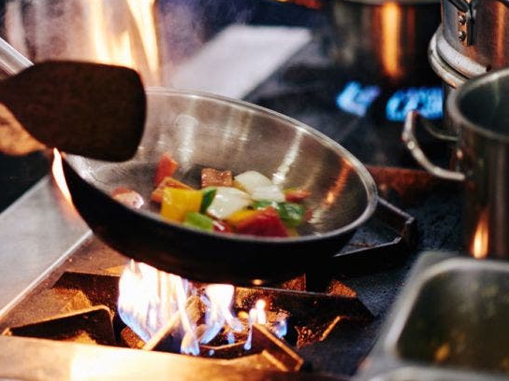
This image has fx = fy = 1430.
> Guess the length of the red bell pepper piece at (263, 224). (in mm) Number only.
41
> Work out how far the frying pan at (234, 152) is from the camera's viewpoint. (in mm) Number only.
1343
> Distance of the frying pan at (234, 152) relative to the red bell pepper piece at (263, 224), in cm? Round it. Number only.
17
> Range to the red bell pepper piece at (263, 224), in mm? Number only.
1188
